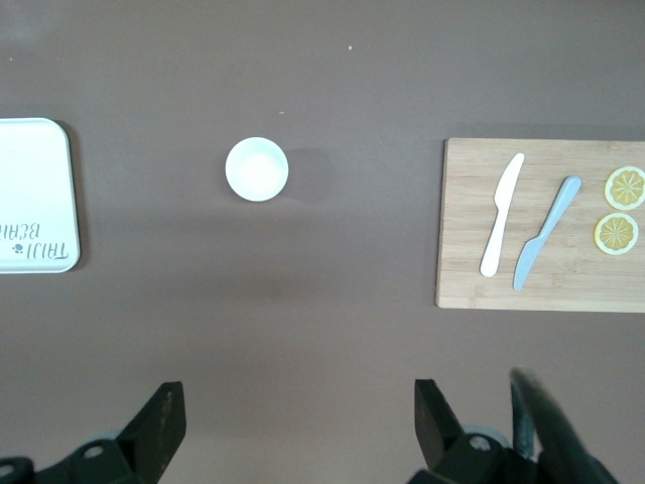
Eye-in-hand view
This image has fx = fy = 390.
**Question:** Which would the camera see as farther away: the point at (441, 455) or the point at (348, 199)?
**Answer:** the point at (348, 199)

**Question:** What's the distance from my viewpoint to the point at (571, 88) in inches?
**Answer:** roughly 20.6 inches

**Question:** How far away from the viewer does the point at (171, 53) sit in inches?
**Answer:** roughly 20.9 inches

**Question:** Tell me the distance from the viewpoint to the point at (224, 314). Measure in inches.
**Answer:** roughly 22.8 inches

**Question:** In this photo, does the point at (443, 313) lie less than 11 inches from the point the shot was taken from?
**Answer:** no

